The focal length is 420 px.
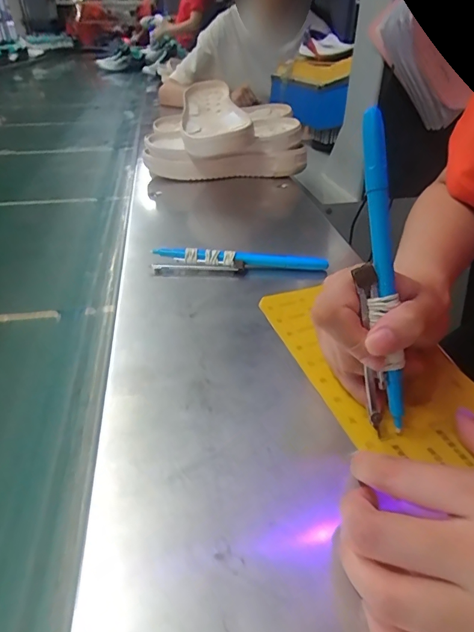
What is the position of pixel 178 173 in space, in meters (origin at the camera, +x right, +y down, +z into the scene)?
(-0.084, -0.206, 0.598)

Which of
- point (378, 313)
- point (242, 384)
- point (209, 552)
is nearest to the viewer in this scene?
point (209, 552)

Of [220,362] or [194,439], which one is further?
[220,362]

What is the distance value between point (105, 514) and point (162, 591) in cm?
4.7

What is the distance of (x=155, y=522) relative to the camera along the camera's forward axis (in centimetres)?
19.9

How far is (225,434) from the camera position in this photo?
0.789 feet

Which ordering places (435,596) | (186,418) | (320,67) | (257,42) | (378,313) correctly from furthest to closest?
1. (257,42)
2. (320,67)
3. (186,418)
4. (378,313)
5. (435,596)

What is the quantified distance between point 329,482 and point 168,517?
0.270 feet

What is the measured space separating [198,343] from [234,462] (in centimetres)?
10.7

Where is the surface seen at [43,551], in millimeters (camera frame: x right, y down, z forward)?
(-100, 121, 214)

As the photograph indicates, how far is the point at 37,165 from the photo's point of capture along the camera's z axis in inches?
30.54

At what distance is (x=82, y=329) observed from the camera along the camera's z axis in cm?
36.9

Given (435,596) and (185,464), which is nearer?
(435,596)

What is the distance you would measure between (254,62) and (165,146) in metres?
0.836

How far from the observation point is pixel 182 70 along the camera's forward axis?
1162 millimetres

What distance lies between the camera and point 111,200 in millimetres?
646

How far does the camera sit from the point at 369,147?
8.20 inches

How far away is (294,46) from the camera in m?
1.163

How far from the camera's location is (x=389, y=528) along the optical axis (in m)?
0.153

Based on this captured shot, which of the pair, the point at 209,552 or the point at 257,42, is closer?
the point at 209,552

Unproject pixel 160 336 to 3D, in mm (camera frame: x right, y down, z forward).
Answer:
(-58, 15, 316)

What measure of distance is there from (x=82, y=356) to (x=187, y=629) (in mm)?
227

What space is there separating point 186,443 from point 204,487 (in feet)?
0.096
